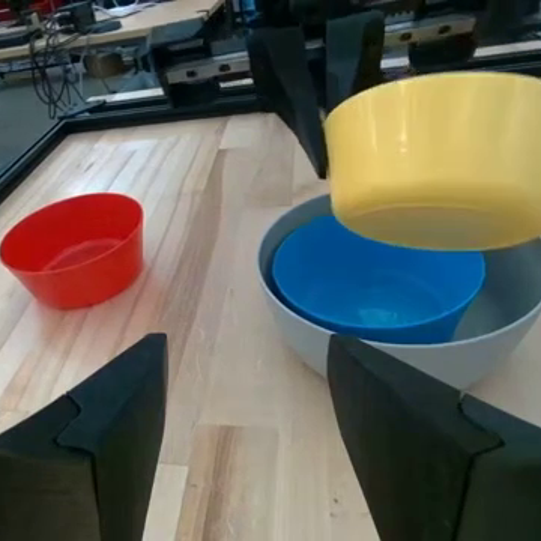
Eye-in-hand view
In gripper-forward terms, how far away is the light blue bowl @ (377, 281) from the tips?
21.5 cm in the pointing direction.

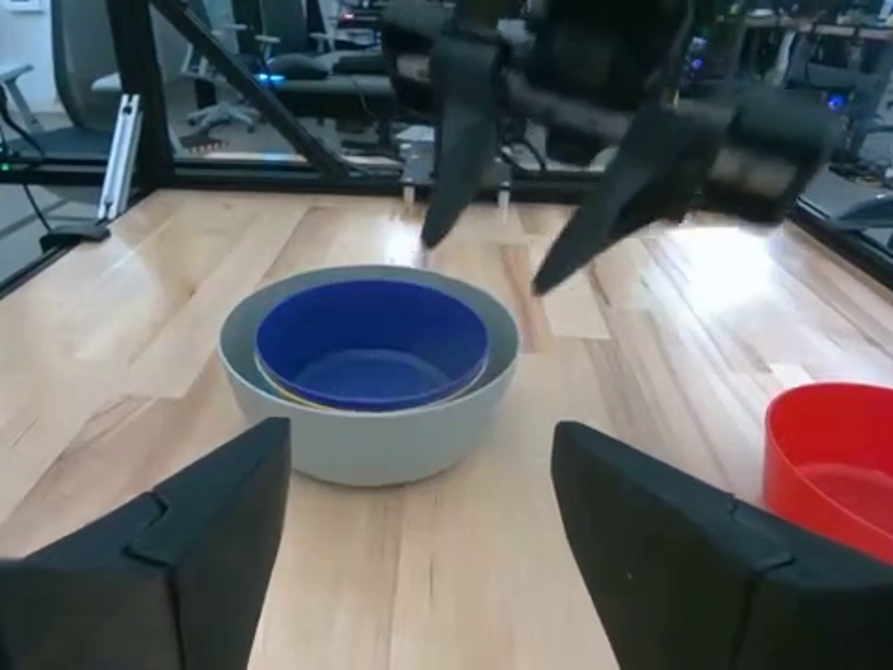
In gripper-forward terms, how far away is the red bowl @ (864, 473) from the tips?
16.2 cm in the pointing direction.

